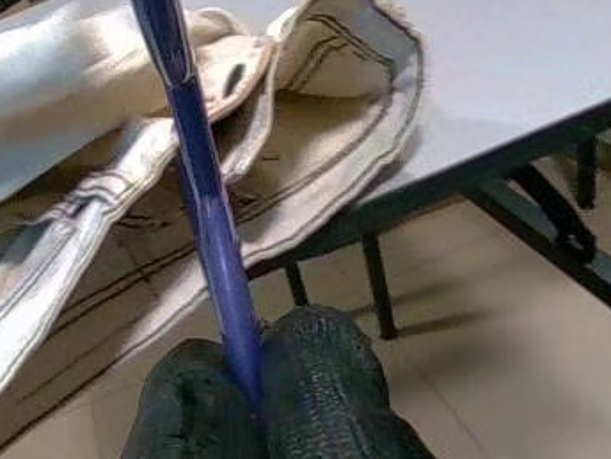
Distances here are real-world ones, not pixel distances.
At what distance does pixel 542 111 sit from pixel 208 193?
0.877 ft

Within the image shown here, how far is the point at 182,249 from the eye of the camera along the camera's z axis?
26.9 centimetres

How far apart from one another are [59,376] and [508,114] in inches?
8.83

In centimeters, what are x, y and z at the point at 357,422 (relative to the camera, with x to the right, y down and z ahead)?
(0.5, 1.8, 6.6)

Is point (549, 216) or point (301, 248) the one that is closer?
point (301, 248)

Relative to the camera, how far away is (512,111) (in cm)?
34.0

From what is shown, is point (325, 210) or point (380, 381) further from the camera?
point (325, 210)

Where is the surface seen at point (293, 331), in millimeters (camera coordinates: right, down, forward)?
(-1, 12, 86)

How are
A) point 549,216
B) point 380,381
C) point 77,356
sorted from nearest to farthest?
point 380,381
point 77,356
point 549,216

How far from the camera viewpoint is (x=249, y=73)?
266 mm

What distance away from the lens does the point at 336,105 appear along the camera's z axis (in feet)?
1.059

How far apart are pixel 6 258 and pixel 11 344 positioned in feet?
0.130

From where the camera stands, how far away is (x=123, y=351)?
25.3cm

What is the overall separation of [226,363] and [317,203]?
211 millimetres

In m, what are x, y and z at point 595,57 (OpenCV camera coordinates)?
(0.135, -0.080, 0.370)

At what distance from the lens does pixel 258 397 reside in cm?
8.0

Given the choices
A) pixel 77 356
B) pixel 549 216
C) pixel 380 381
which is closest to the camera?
pixel 380 381

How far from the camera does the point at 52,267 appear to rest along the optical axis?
9.20 inches

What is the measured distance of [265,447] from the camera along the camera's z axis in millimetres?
71

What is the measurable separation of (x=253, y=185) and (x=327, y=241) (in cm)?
3.8

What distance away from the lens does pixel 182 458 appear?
6.1 cm

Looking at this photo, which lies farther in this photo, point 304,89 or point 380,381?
point 304,89

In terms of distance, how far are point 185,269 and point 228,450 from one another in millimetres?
205
